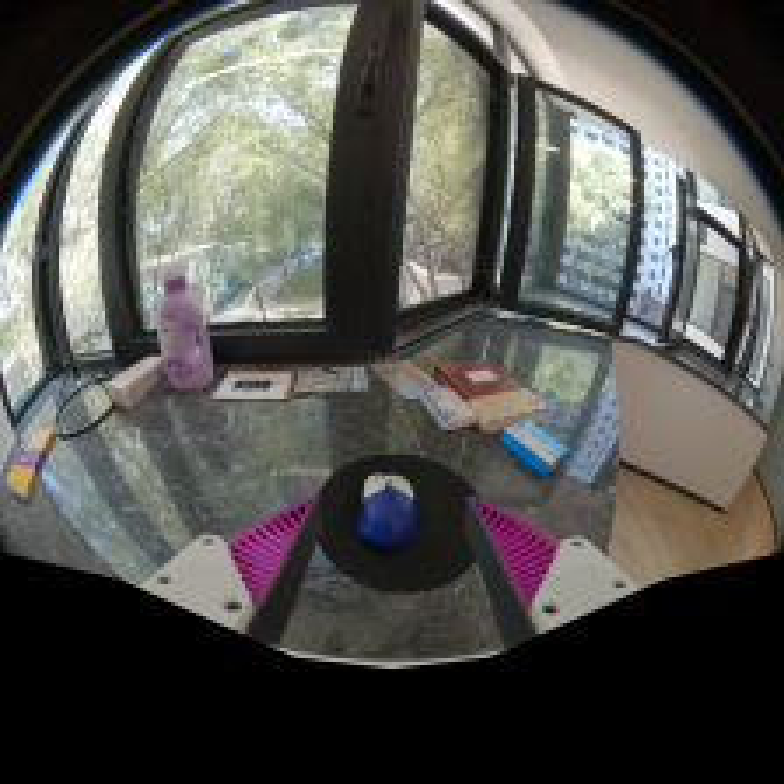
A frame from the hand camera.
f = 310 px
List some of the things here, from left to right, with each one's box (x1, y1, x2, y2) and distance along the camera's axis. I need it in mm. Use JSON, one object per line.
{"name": "purple bottle", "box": [158, 259, 214, 392], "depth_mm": 495}
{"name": "white card", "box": [214, 371, 294, 399], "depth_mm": 588}
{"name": "round black mouse pad", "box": [318, 455, 476, 592], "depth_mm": 316}
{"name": "blue computer mouse", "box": [357, 472, 416, 550], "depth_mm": 314}
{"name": "dark red box", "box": [434, 360, 522, 402], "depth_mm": 620}
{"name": "beige box", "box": [469, 388, 546, 434], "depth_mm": 522}
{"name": "blue box", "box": [500, 420, 570, 476], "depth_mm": 470}

